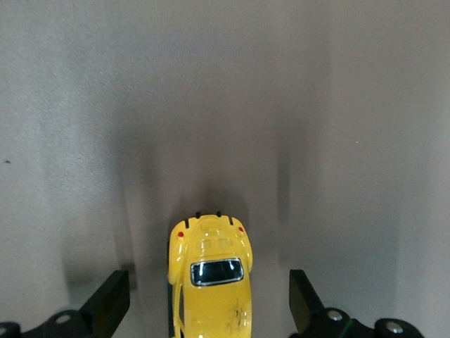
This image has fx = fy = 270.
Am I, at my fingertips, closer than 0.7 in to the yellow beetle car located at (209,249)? No
